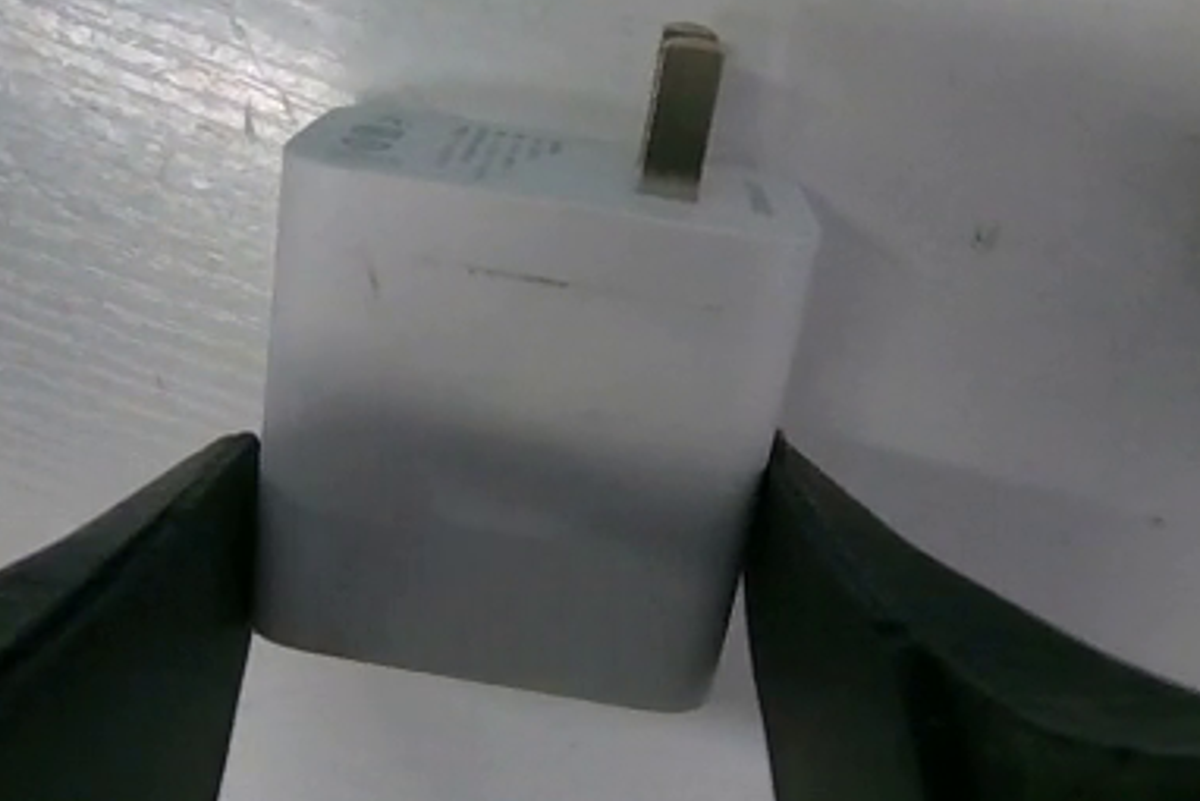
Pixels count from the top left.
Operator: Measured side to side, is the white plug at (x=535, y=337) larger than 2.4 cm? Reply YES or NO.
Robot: YES
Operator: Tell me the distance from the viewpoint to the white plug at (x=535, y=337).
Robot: ~12.2 cm
